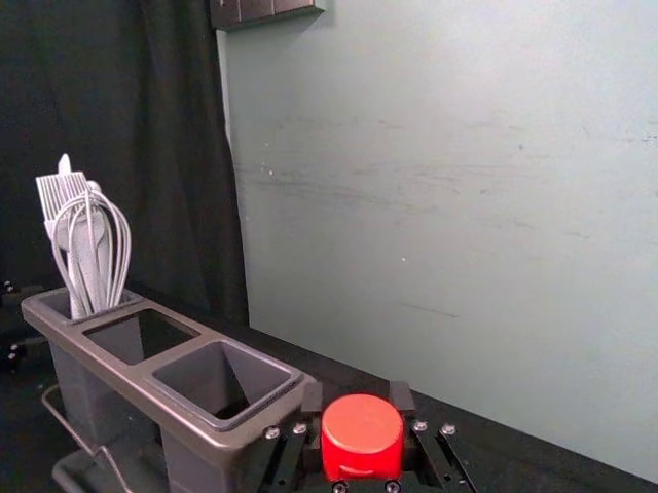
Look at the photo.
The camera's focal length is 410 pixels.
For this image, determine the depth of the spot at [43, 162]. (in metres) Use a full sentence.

Looking through the camera, the spot at [43, 162] is about 0.735 m away.

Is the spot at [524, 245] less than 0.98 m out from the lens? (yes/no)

yes

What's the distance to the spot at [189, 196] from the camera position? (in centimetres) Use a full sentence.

Relative to the camera, the spot at [189, 196] sits at a depth of 91.6 cm.

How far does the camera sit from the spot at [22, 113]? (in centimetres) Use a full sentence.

The z-distance from the camera to the spot at [22, 113] is 69.7 cm.

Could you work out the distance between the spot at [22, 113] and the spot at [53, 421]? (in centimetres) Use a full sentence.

The real-world distance between the spot at [22, 113] and the spot at [53, 421] is approximately 56.7 cm.

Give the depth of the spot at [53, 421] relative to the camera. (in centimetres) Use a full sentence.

Along the camera's viewing axis, the spot at [53, 421] is 40.0 cm out.

